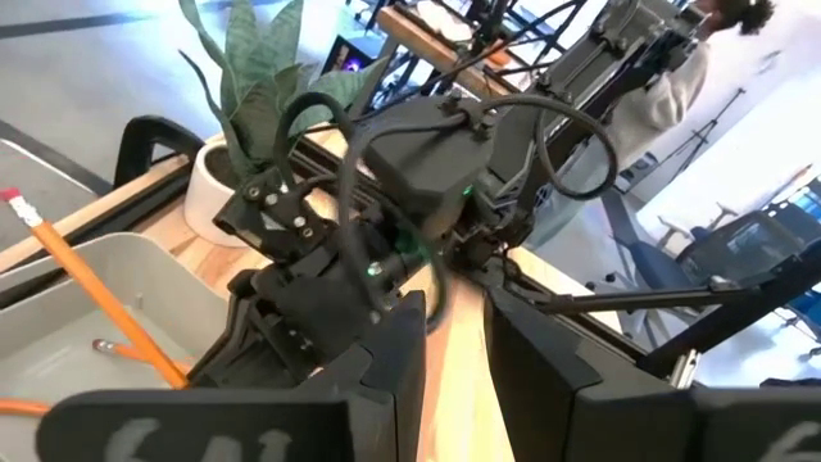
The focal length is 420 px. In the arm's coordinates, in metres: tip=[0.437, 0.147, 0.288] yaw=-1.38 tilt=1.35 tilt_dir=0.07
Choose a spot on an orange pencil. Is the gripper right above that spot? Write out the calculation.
Orange pencil: at (44, 231)
Spot straight below the gripper: below the image
Offset right in the image: about -0.145 m
Offset up in the image: about 0.079 m
Image right, in the arm's axes = (cos(yaw), sin(yaw)) = (cos(-1.38), sin(-1.38)) = (0.190, -0.982)
Image up, in the arm's axes = (-sin(yaw), cos(yaw)) = (0.982, 0.190)
Move = offset right * image right + offset up * image up = -0.145 * (0.190, -0.982) + 0.079 * (0.982, 0.190) = (0.050, 0.157) m
Goal = tip + move = (0.437, 0.147) + (0.050, 0.157) = (0.487, 0.304) m
Length of the move = sqrt(0.050^2 + 0.157^2) = 0.165 m
Lined up (within 0.02 m)? 0.165 >= 0.02, so no
